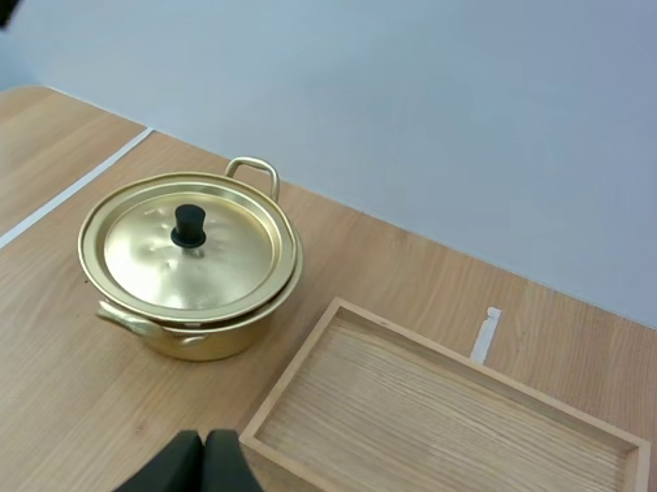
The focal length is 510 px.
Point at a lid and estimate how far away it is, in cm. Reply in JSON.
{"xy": [186, 246], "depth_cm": 38.8}
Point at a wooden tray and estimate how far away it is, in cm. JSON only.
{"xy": [498, 486], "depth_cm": 35.6}
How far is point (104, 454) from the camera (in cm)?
36.3
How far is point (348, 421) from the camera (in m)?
0.382
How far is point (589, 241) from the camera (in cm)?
44.1
